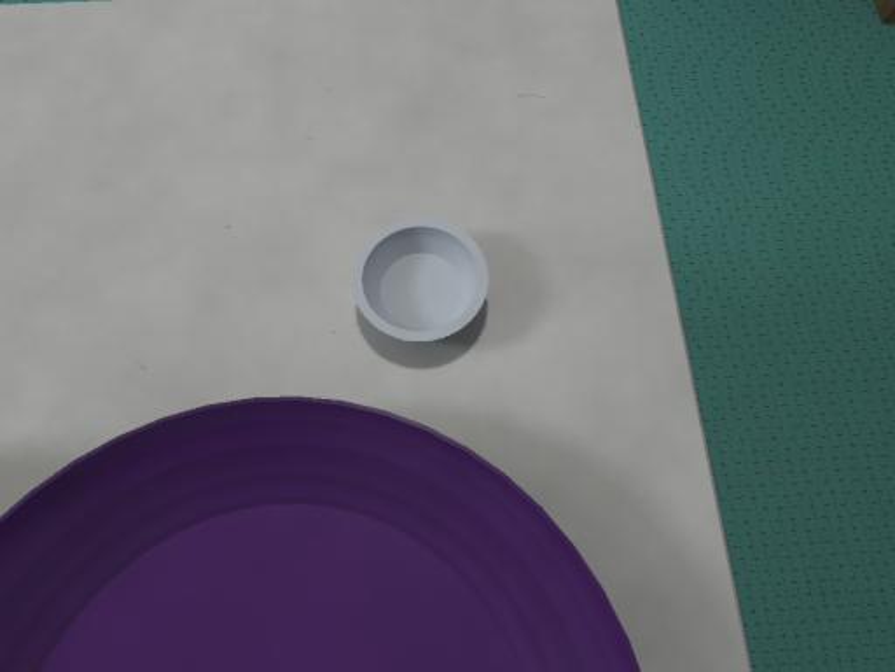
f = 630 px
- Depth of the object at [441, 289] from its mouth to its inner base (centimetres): 1.3
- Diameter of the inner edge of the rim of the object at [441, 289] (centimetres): 5.3
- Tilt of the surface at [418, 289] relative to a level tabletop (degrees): 0
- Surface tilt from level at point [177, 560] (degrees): 0
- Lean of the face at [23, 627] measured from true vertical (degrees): 61
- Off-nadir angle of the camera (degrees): 21
